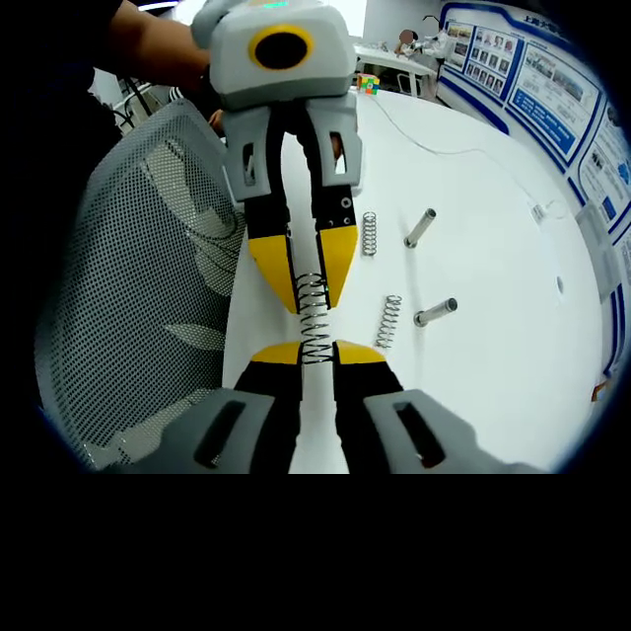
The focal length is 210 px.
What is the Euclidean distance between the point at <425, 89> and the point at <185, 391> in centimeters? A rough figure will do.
281
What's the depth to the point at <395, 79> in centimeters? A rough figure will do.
161
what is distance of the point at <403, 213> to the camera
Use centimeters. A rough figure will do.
25
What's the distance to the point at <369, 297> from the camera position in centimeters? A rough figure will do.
20
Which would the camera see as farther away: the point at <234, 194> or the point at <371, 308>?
point at <371, 308>
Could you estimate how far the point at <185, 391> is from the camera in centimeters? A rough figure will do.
14
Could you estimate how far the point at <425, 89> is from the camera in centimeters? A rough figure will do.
167
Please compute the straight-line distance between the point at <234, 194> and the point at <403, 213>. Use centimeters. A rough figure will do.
21
